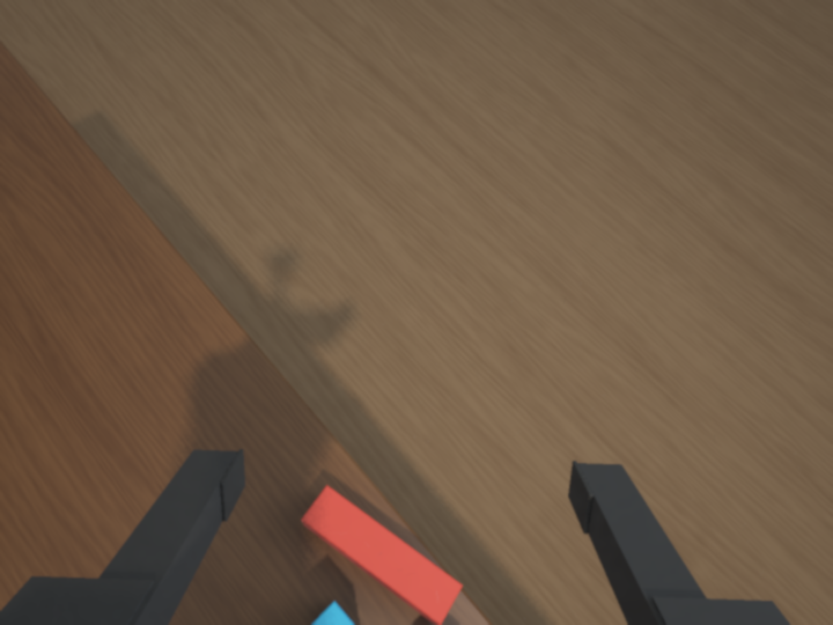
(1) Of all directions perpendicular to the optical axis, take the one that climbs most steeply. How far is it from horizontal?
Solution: Around 28 degrees.
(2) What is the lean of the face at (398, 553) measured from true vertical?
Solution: Around 90 degrees.
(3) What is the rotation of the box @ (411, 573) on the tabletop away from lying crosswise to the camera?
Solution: Around 34 degrees.
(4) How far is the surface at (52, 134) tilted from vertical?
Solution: Around 90 degrees.
